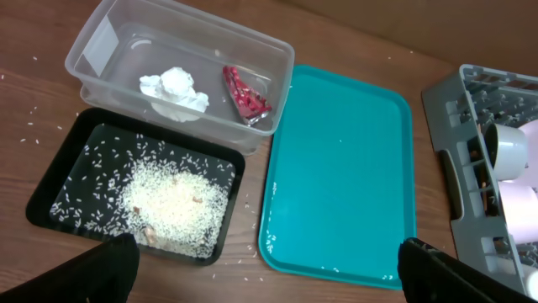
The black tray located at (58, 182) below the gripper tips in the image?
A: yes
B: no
B
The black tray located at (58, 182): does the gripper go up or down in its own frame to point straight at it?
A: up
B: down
B
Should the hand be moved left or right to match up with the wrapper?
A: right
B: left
B
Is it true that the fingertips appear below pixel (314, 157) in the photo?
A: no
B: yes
B
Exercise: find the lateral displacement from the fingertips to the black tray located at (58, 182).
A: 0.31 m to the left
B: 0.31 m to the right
A
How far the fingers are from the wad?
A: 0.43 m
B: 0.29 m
A
